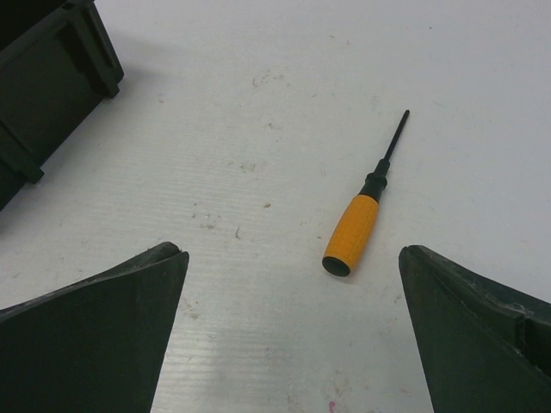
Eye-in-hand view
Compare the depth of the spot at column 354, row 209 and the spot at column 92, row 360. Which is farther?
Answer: The spot at column 354, row 209
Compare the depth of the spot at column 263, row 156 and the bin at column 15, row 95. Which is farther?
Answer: The spot at column 263, row 156
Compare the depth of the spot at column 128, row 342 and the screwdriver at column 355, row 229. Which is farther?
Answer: The screwdriver at column 355, row 229
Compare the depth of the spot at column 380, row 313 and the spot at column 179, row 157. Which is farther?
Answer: The spot at column 179, row 157
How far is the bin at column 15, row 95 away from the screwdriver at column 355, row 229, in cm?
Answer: About 22.2 cm
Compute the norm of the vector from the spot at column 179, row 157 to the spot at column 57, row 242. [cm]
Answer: About 9.8 cm
